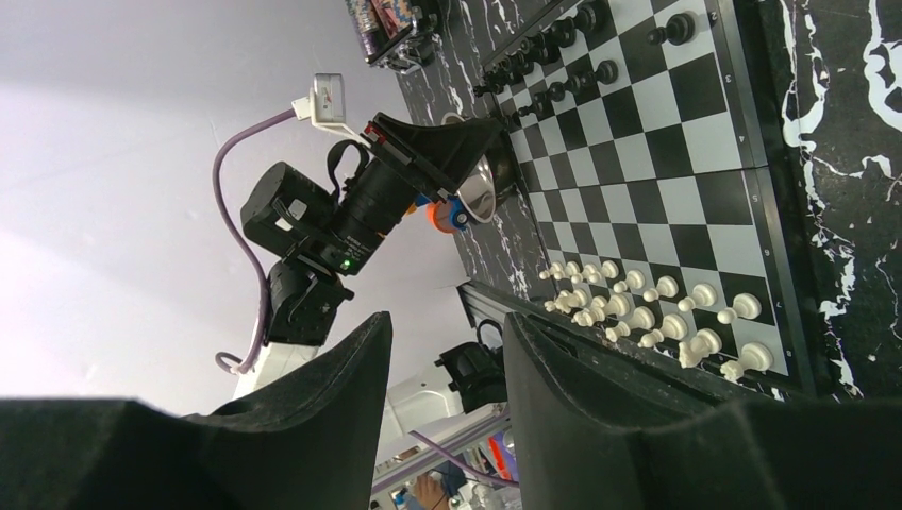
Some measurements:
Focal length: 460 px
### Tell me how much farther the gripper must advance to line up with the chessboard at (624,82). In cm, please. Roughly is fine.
approximately 20 centimetres

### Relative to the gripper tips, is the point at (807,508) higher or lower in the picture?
lower

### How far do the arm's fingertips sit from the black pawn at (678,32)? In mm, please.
approximately 211 millimetres

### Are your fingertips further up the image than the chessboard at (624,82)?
no

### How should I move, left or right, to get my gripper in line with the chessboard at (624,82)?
right

